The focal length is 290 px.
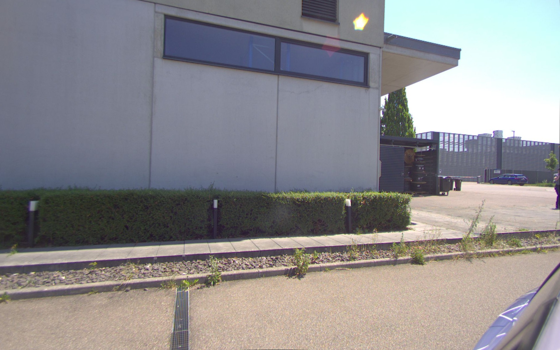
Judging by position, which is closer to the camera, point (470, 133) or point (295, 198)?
point (295, 198)

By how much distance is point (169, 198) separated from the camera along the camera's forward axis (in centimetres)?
531

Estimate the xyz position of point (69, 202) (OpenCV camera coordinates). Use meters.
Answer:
(-3.44, 0.49, 4.82)

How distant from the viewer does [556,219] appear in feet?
29.1

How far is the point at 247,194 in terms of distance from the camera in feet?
18.8

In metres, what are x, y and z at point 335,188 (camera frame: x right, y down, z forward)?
(1.58, 0.44, 7.73)

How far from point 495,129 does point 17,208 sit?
83.9 meters

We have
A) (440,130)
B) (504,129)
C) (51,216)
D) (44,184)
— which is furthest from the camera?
(504,129)

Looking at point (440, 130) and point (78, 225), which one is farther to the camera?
point (440, 130)

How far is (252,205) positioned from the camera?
227 inches

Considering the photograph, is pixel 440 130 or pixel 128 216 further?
pixel 440 130

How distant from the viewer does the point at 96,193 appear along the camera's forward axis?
4952 millimetres

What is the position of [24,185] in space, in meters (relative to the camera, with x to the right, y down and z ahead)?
(-4.92, 0.26, 5.67)

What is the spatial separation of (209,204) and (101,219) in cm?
199

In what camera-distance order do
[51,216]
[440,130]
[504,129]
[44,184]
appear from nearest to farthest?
[51,216]
[44,184]
[440,130]
[504,129]

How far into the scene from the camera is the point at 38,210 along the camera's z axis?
4.72m

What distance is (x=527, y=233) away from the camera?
670 centimetres

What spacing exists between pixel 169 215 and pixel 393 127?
2206 cm

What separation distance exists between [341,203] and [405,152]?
13.7 metres

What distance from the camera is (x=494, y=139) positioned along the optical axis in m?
58.6

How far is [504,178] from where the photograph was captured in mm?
38629

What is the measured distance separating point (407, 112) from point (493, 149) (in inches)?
1897

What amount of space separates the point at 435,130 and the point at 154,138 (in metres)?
57.9
